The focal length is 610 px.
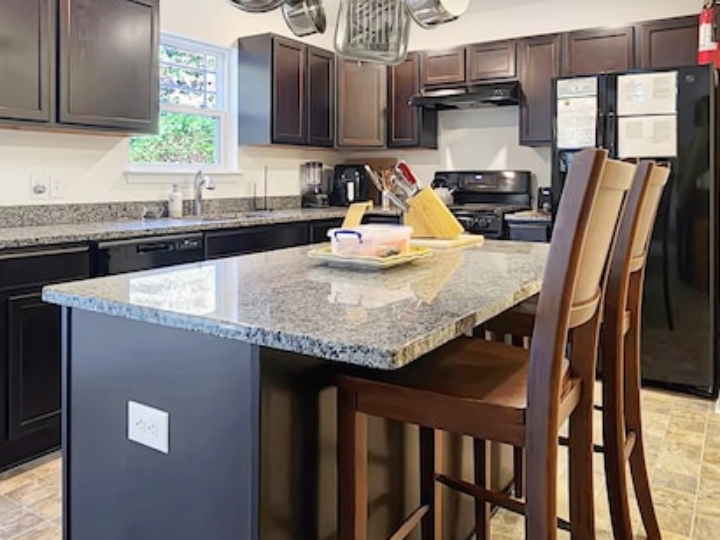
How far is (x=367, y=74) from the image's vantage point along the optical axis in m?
4.91

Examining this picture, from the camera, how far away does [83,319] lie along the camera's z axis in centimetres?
144

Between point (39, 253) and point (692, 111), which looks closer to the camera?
point (39, 253)

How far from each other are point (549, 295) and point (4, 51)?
2685 millimetres

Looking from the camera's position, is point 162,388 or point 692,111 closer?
point 162,388

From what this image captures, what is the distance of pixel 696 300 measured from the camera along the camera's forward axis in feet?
11.1

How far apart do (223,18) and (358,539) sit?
3824mm

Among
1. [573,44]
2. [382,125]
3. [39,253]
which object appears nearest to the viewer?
[39,253]

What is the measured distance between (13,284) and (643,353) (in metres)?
3.25

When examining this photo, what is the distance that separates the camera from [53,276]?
2643 millimetres

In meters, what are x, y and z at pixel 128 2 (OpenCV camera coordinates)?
(-1.24, -1.43, 3.17)

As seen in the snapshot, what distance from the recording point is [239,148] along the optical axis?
4412 mm

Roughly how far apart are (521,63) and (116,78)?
2.77m

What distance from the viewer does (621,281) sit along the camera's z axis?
5.66ft

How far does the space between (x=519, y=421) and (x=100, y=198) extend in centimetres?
304

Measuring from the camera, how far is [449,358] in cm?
152

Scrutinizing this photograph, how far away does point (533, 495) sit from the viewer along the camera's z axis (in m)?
1.18

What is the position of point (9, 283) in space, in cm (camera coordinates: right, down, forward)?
(-142, 5, 250)

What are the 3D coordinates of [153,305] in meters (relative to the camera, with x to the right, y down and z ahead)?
(-0.42, 0.07, 1.26)

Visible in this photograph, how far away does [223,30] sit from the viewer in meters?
4.21

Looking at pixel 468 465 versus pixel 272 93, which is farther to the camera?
pixel 272 93

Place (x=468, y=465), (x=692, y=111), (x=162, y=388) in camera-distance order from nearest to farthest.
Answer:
(x=162, y=388)
(x=468, y=465)
(x=692, y=111)

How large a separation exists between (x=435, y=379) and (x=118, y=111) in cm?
257
